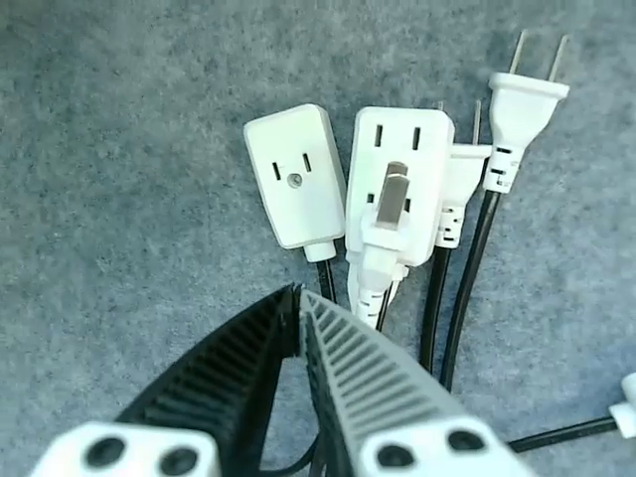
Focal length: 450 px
When the point at (308,101) and the point at (497,88) are compared by camera distance, the farther is the point at (308,101).
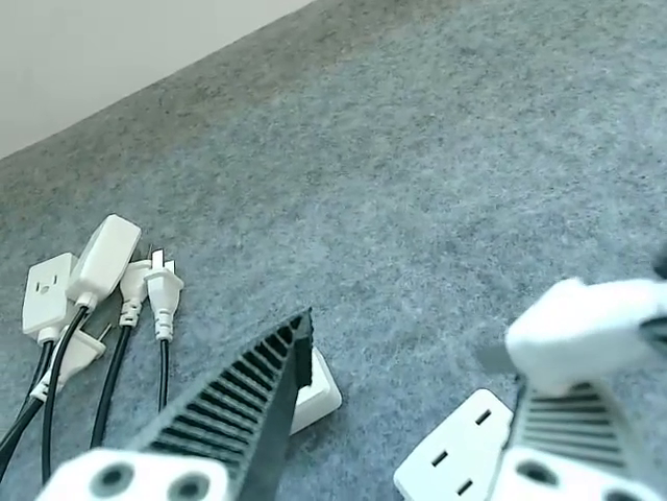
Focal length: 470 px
When the point at (598,222) and the point at (455,135) are compared by camera distance, the farther is the point at (455,135).
